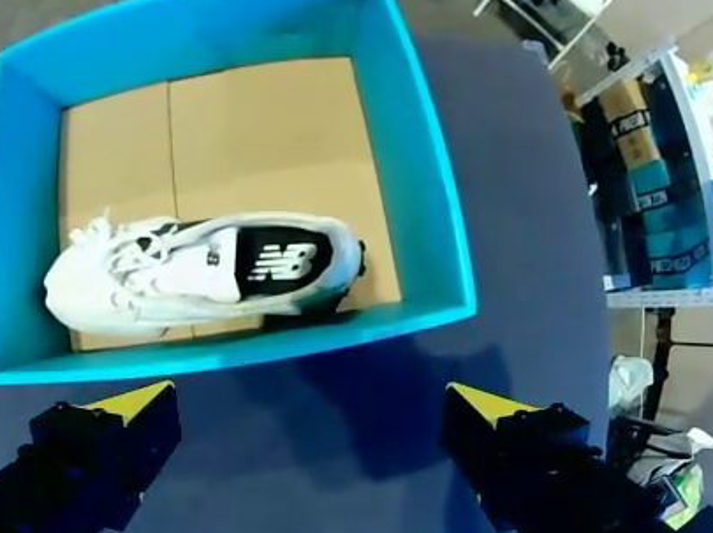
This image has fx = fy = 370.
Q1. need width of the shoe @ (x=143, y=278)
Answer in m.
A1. It measures about 0.074 m.

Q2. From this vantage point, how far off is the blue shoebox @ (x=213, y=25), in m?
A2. Maybe 0.295 m.

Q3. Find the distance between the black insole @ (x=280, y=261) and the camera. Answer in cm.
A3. It's about 31.6 cm away.

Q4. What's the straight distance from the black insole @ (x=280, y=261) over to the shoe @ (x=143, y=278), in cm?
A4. Around 11.6 cm, point to point.

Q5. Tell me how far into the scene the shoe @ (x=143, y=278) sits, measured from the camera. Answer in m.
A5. 0.260 m from the camera.

